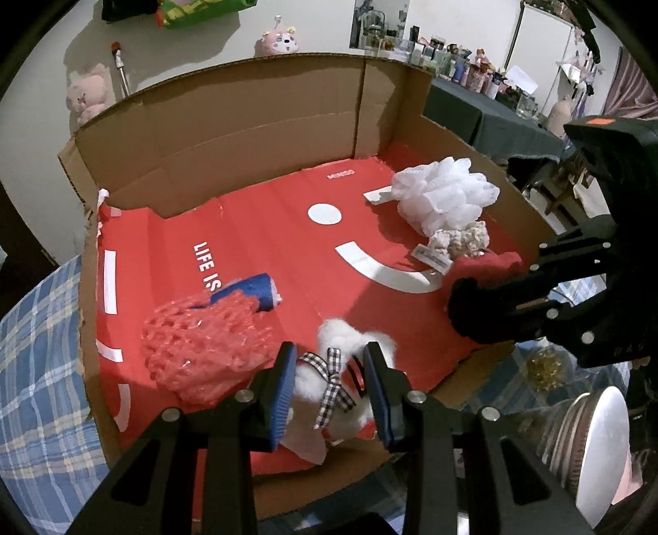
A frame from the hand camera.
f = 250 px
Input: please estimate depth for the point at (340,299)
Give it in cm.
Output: Approximately 18.7 cm.
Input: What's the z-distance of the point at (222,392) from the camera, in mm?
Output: Approximately 123 mm.
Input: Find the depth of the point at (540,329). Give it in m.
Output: Approximately 0.098 m.
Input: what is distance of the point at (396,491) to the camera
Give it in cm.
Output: Approximately 12.0 cm.
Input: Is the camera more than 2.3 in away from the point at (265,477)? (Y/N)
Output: Y.
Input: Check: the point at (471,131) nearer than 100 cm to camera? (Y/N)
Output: Y.
